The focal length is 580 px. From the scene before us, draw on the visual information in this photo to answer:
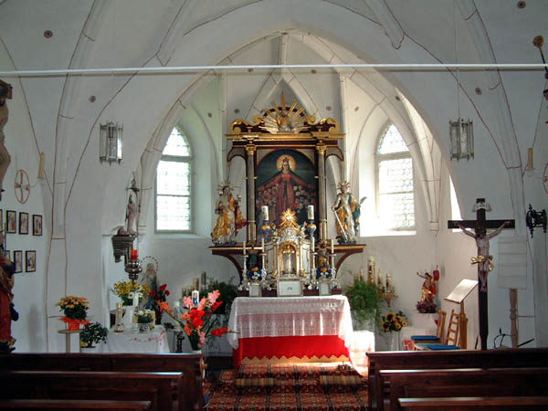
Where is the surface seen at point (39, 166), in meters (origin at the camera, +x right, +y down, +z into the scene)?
(-3.93, -0.65, 9.80)

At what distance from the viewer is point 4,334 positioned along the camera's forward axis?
24.1ft

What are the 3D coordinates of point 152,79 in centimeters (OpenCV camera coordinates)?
(-225, -234, 1088)

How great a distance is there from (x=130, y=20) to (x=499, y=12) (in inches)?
234

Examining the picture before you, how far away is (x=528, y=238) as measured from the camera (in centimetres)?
921

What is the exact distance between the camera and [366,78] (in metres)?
14.7

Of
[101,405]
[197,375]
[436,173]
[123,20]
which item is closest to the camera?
[101,405]

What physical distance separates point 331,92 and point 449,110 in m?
5.94

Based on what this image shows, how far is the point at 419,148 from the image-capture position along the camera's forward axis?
46.8 ft

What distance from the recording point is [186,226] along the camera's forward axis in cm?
1620

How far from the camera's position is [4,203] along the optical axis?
28.3ft

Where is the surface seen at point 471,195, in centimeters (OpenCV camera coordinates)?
(350, -17, 1034)

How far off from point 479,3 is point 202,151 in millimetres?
9256

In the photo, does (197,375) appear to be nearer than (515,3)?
Yes

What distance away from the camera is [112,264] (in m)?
12.3

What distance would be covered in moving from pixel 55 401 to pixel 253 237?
9.44 metres

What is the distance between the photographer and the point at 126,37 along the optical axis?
1012 cm

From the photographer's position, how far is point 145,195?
14.3 meters

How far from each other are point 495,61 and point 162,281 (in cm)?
974

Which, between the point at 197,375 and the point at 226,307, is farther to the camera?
the point at 226,307

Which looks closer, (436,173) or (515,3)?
(515,3)

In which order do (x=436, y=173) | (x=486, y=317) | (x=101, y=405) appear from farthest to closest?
1. (x=436, y=173)
2. (x=486, y=317)
3. (x=101, y=405)

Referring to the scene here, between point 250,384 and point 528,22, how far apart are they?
6879mm
